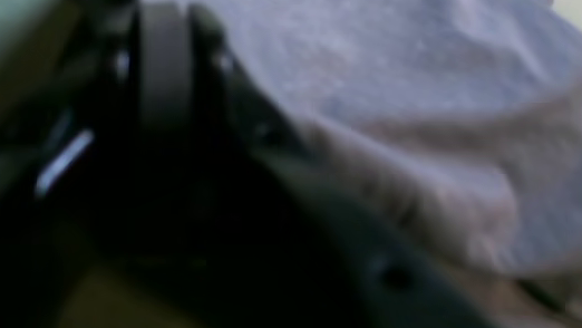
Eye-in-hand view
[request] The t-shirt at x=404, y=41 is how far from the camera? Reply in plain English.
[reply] It's roughly 28.1 centimeters from the lens.
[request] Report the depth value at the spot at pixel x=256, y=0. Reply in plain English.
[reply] About 24.2 centimeters.
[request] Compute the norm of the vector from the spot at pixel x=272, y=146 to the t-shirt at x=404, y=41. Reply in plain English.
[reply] approx 20.5 centimeters
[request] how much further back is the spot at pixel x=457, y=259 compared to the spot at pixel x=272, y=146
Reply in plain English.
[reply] Depth difference is 18.1 centimeters.
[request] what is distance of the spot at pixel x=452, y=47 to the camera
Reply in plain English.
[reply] Looks like 28.9 centimeters.
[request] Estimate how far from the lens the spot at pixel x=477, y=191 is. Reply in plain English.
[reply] Depth: 27.7 centimeters.
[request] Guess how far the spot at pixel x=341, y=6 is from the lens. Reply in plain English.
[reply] I'd estimate 27.0 centimeters.
